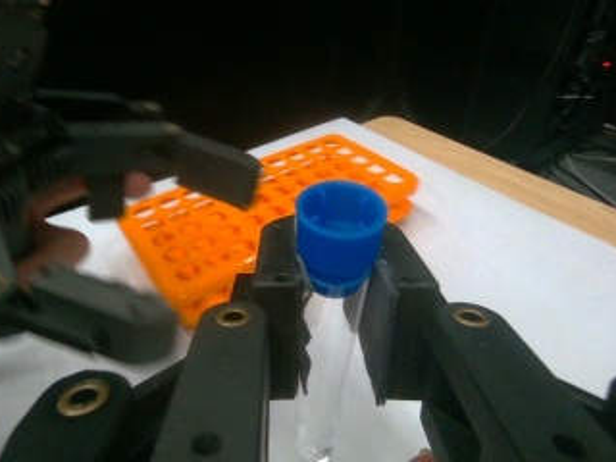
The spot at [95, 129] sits 168 mm from the camera.
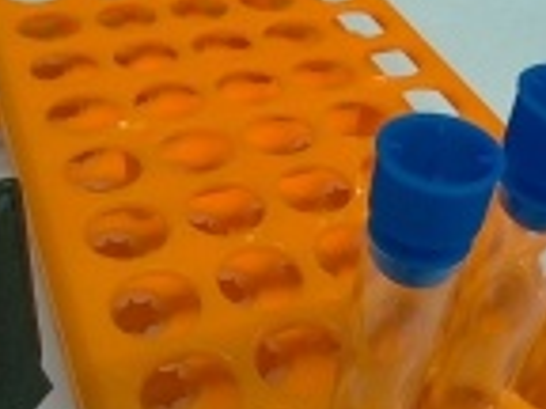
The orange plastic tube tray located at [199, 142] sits 214 mm from the camera.
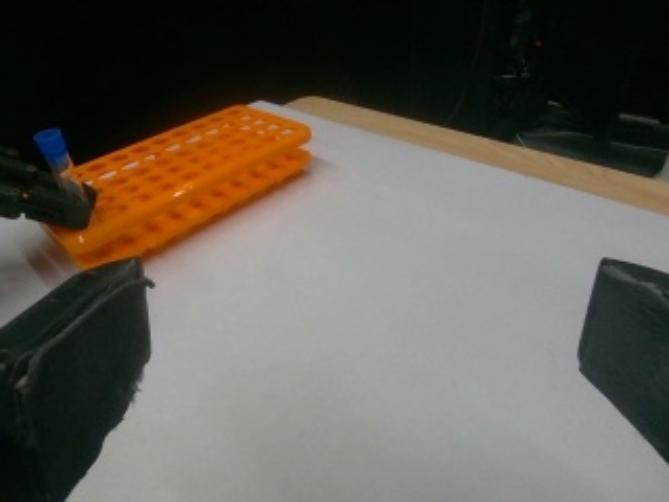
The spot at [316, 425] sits 241 mm from the camera.
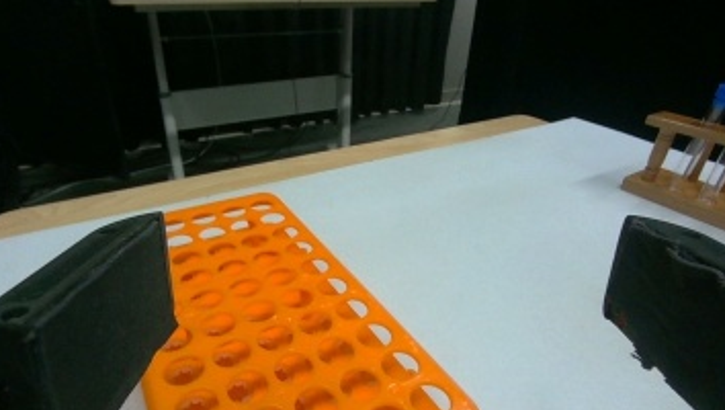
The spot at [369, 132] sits 2491 mm from the camera.
